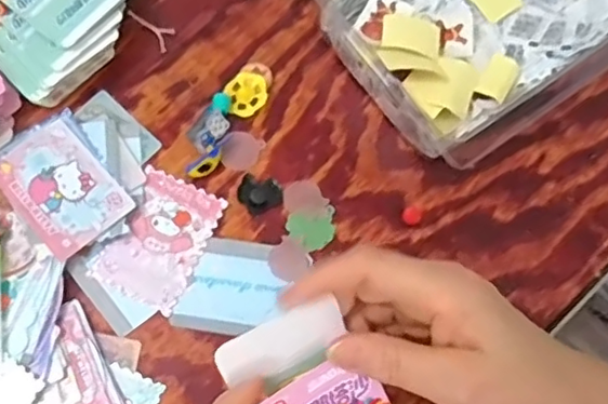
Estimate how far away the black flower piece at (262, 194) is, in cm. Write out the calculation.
Edge pixels: (236, 194), (282, 194)
Real span ≈ 3.1 cm
Apparent span = 282 - 236 = 46 px
Focal length ≈ 640 px
Distance from the camera = focal length * real span / apparent span = 640 * 3.1 / 46 = 43.1 cm
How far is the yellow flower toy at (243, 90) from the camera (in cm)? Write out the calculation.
Edge pixels: (246, 68), (246, 119)
Real span ≈ 3.5 cm
Apparent span = 119 - 68 = 51 px
Distance from the camera = focal length * real span / apparent span = 640 * 3.5 / 51 = 43.9 cm
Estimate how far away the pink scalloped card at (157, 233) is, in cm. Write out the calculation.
Edge pixels: (185, 180), (127, 296)
Real span ≈ 8.7 cm
Apparent span = sqrt((185 - 127)^2 + (296 - 180)^2) = 130 px
Distance from the camera = focal length * real span / apparent span = 640 * 8.7 / 130 = 42.8 cm
